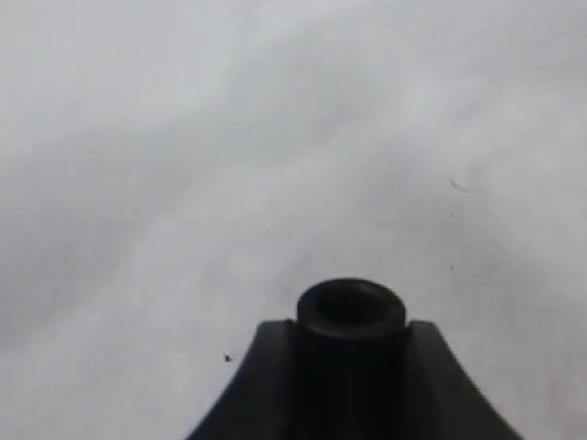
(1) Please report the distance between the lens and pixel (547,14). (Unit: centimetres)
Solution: Pixel (547,14) is at a depth of 30.1 centimetres.
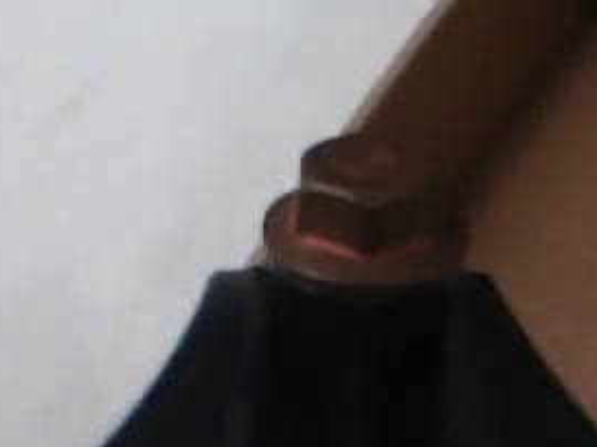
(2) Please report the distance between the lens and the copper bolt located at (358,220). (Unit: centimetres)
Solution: The copper bolt located at (358,220) is at a depth of 10.6 centimetres.
